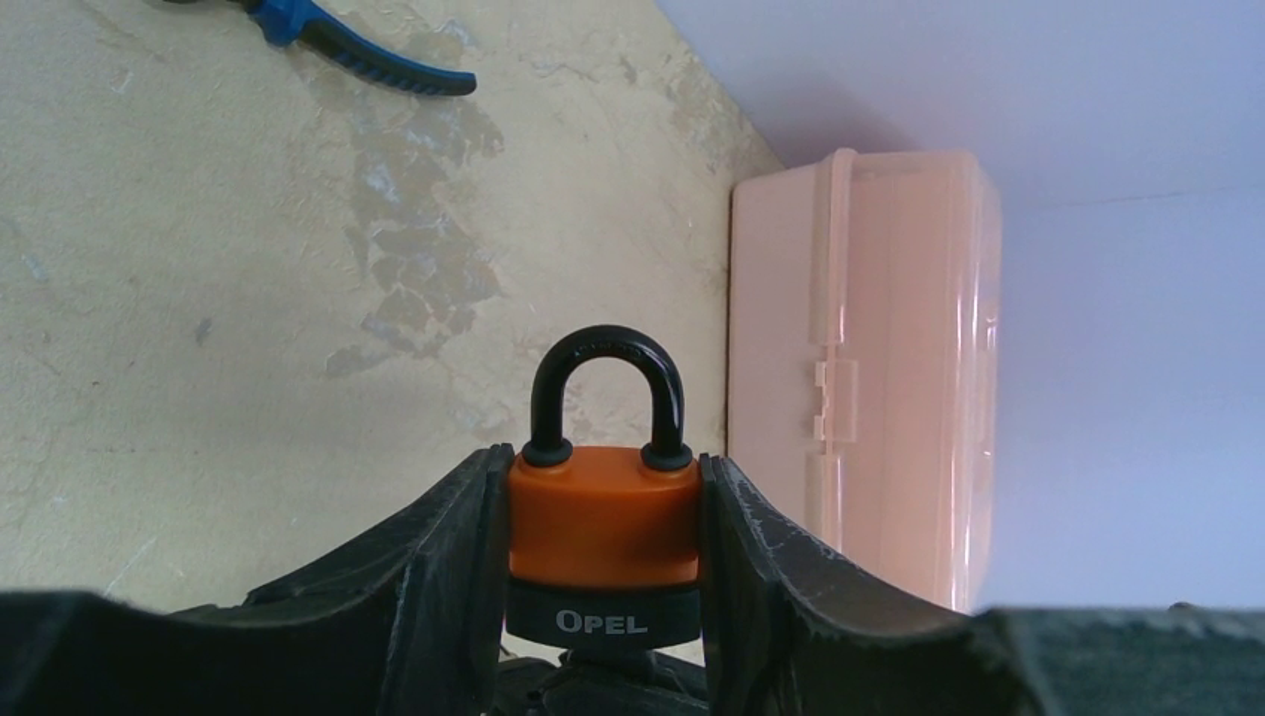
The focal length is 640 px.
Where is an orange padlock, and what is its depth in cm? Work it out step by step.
Location: (603, 500)
Edge pixels: (602, 648), (605, 326)
Size in pixels = √((605 - 602)² + (648 - 326)²) = 322 px
Real size ≈ 7.1 cm
Depth = focal length × real size / size in pixels = 640 × 7.1 / 322 = 14.1 cm
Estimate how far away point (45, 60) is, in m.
0.211
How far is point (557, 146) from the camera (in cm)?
41.7
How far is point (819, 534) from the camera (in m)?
0.555
